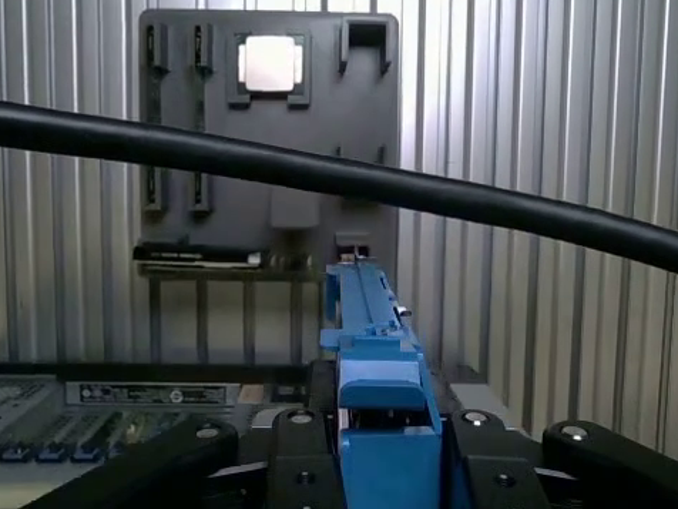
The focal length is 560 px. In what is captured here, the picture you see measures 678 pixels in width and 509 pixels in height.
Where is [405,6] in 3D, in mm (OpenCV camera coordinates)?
(54, -201, 447)

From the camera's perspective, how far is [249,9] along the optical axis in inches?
17.20

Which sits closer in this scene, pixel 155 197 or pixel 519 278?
pixel 155 197

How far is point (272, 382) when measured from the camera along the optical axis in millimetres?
461

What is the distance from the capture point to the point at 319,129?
44.6 centimetres

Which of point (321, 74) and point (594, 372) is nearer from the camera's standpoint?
point (321, 74)

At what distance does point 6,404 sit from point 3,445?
7.7cm

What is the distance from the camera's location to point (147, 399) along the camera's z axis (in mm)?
455

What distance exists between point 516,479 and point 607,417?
0.458m

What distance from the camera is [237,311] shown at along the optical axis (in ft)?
1.542

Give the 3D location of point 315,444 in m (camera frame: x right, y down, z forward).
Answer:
(-0.004, 0.034, 0.102)

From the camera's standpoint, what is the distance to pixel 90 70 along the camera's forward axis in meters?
0.443

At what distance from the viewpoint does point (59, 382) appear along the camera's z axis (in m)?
0.451

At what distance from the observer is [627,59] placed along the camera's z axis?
0.459m

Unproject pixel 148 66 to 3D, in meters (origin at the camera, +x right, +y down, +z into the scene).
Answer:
(-0.144, -0.142, 0.415)

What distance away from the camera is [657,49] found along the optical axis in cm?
46.0

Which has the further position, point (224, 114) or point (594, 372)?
point (594, 372)

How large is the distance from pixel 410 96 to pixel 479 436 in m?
0.384

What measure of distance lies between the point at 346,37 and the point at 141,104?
166mm

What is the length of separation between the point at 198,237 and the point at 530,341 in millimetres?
291

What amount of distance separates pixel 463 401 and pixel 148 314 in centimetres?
26.1
